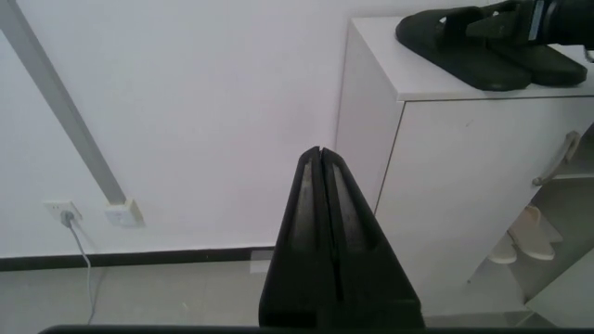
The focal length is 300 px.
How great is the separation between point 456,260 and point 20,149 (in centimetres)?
106.3

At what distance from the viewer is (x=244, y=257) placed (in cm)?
109.3

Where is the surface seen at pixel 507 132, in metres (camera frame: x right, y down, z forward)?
(0.295, -0.054, 0.411)

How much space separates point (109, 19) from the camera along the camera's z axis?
57.1 cm

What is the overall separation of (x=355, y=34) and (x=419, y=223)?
1.170ft

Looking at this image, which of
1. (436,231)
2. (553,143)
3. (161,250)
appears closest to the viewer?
(553,143)

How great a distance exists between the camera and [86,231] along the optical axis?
0.956 metres

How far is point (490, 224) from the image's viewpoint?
56.6 cm

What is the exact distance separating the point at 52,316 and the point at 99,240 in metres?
0.280

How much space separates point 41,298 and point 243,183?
2.675 ft

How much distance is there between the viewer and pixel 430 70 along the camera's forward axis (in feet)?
1.315

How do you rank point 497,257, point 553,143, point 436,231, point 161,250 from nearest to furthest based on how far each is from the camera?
point 553,143 < point 436,231 < point 497,257 < point 161,250

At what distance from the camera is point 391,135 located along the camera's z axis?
39.4 centimetres

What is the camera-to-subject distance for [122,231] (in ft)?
3.168

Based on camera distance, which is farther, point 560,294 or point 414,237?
point 560,294

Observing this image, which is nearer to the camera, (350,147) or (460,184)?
(460,184)

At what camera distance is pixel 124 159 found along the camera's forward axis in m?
0.779

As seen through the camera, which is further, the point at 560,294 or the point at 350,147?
the point at 560,294

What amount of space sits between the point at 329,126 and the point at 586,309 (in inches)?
31.88

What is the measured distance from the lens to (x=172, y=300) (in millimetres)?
1013

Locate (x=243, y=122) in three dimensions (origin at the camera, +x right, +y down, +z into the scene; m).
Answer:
(-0.124, -0.118, 0.734)

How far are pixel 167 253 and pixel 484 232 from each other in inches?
37.42

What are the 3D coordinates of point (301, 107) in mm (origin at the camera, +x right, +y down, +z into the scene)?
(16, -152, 714)
